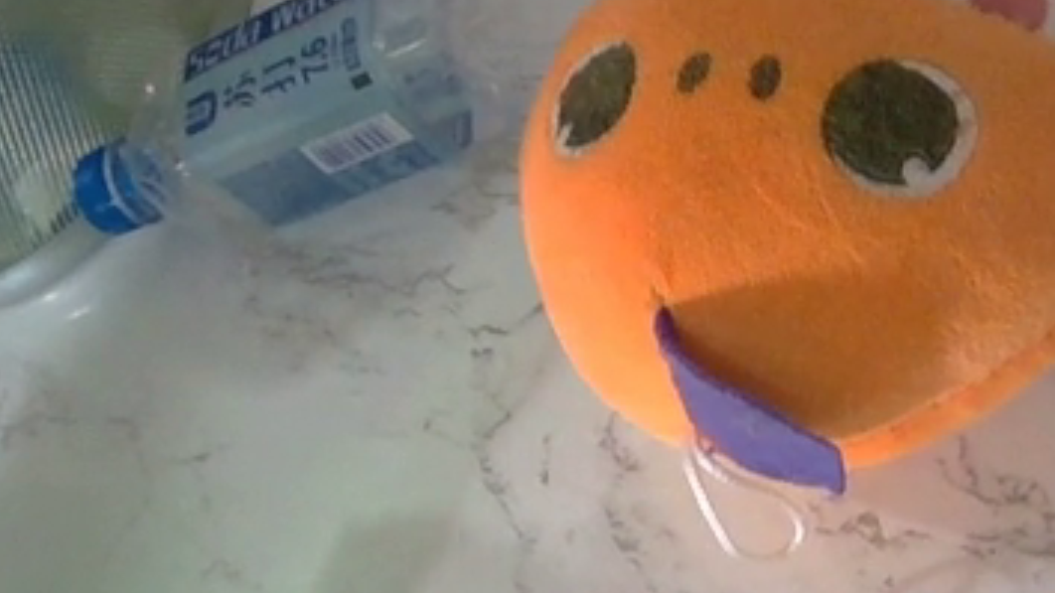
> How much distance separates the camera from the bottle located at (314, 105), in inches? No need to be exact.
Close to 13 inches.
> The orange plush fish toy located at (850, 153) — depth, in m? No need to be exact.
I'd estimate 0.19 meters.
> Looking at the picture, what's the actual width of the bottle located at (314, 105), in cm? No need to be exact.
It's about 6 centimeters across.
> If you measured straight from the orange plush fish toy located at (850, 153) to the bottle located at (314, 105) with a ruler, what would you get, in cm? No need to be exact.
I get 19 centimeters.
